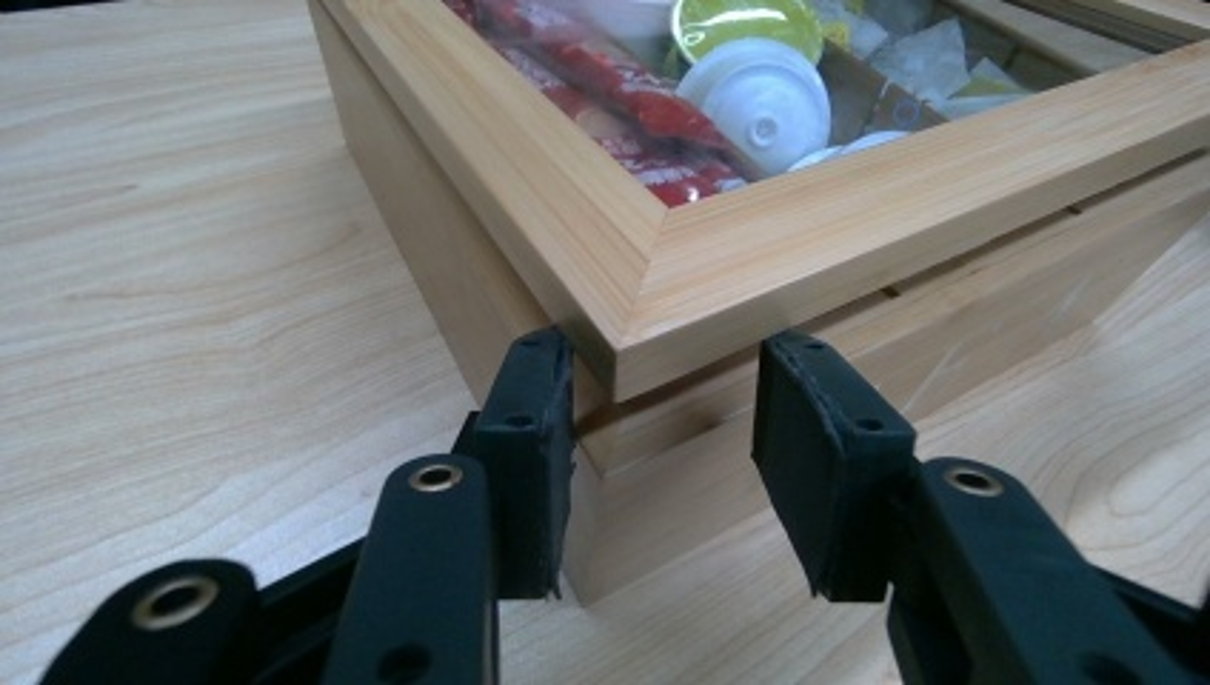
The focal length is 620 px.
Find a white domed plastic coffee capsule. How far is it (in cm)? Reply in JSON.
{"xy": [754, 84], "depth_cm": 17.7}
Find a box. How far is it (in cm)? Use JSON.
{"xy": [946, 246], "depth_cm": 11.0}
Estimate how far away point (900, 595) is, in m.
0.071
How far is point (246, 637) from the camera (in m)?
0.055
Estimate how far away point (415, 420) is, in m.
0.192
